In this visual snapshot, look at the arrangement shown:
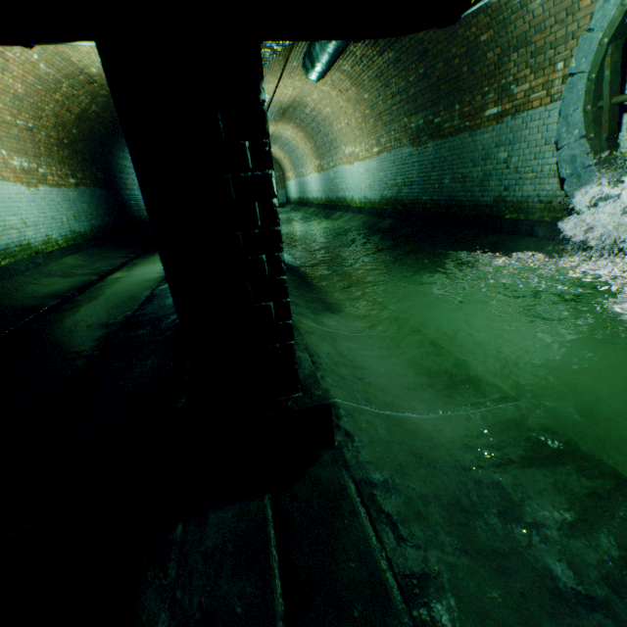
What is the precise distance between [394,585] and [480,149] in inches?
278

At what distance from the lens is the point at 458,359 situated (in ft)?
8.58

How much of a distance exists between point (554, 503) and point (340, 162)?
14.1m

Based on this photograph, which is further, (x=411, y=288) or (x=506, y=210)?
(x=506, y=210)

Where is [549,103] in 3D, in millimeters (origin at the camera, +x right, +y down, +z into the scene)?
(3447, -3074, 4586)

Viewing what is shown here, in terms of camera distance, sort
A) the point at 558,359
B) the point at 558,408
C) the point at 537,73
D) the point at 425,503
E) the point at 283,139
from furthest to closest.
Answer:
the point at 283,139 > the point at 537,73 > the point at 558,359 > the point at 558,408 > the point at 425,503

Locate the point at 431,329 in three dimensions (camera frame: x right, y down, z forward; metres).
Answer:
(1.30, 0.18, 3.44)

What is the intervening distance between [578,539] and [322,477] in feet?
3.41

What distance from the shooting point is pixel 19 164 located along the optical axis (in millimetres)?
7461

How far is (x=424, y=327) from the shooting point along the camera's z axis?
350 cm

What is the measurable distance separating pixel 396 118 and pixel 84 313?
28.5 feet

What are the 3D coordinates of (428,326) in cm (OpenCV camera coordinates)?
(129, 15, 352)

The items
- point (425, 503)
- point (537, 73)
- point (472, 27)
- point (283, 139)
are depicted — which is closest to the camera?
point (425, 503)

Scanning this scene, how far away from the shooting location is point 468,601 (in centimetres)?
90

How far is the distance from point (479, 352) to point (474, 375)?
64 cm

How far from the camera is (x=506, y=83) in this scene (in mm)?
5164

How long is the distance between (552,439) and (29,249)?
10.1m

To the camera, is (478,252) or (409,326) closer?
(409,326)

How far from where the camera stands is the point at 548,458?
163 cm

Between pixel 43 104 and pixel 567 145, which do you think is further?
pixel 43 104

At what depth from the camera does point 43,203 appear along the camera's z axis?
27.0 feet

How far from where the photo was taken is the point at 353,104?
10.1 m

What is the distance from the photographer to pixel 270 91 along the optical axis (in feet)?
35.8
